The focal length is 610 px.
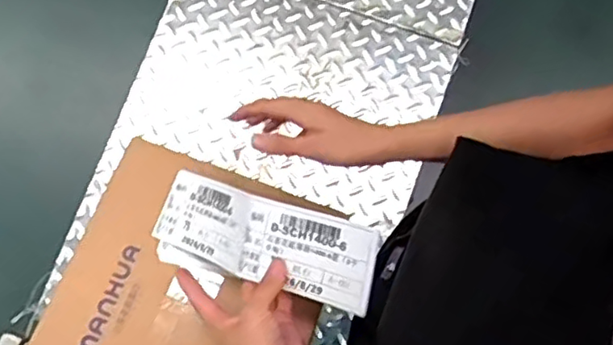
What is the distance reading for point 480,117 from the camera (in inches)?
20.07

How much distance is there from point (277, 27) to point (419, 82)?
9.87 inches

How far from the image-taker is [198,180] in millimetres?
630

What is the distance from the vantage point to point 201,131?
38.98 inches

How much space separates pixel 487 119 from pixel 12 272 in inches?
49.36

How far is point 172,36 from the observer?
1.00m

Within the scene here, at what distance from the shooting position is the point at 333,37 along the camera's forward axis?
1005mm

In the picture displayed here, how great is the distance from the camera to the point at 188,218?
62.7 cm

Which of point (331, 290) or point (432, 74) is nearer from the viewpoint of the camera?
point (331, 290)

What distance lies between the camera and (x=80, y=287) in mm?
626

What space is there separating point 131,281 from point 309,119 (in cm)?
25.4

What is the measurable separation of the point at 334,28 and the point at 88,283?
1.901 feet

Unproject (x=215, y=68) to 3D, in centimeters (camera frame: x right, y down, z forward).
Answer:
(-14.8, -17.0, 100.0)

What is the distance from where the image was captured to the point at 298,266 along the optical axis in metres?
0.54

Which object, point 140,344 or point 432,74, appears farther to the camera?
point 432,74

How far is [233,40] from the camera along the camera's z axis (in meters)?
1.00

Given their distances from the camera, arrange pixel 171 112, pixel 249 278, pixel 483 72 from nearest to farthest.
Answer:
pixel 249 278, pixel 171 112, pixel 483 72

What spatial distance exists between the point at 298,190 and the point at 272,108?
0.43m

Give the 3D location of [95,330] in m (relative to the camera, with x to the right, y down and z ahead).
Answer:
(-0.212, 0.159, 0.618)

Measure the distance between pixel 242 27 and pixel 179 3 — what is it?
0.365ft

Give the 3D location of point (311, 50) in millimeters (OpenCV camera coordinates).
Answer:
(9, -199, 1000)

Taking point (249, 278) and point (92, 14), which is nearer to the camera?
point (249, 278)

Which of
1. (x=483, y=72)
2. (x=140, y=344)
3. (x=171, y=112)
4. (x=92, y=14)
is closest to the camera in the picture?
(x=140, y=344)
